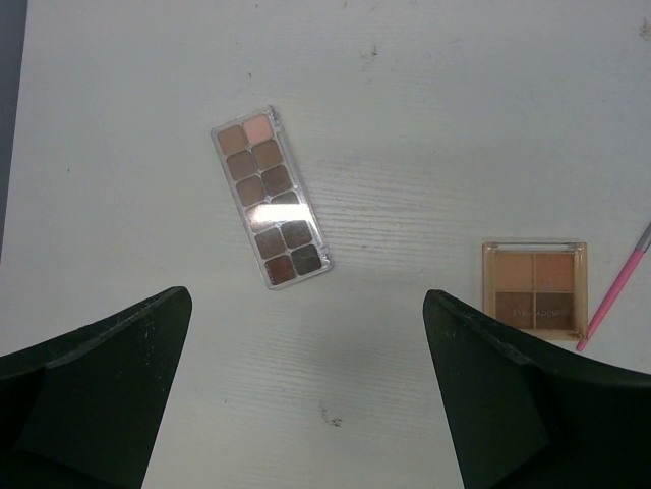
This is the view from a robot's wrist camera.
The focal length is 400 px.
In standard image pixel coordinates, would the check x(the long eyeshadow palette near column 272, row 203) < x(the square tan palette near column 534, row 280) pass?
=> Yes
If you cut the photo in half but wanted to keep the square tan palette near column 534, row 280, which half would you throw away, left or right?
=> Left
